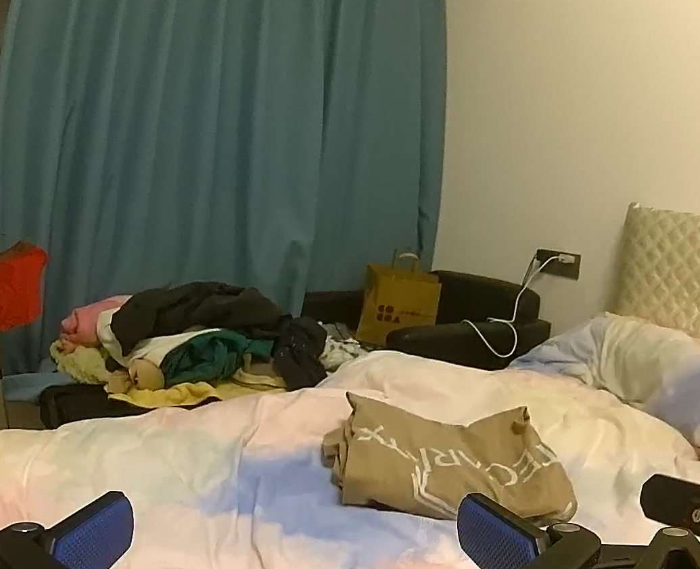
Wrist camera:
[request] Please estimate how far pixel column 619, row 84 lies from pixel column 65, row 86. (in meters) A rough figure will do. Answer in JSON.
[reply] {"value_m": 1.9}
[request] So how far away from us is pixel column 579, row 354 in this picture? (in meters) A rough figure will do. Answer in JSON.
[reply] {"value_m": 1.1}
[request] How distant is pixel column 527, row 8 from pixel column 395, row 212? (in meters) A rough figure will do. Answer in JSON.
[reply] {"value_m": 1.1}
